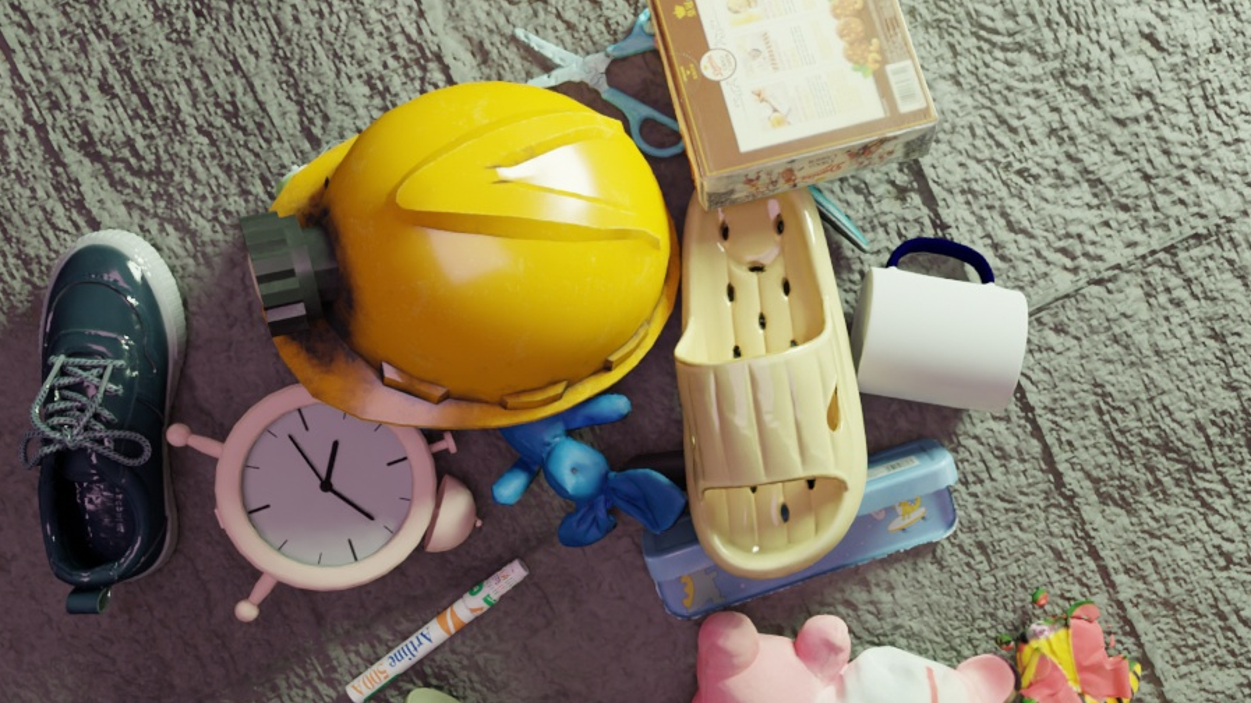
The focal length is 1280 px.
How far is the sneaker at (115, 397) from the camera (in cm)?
79.7
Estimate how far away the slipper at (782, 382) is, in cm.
76.5
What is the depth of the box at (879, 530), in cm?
83.8
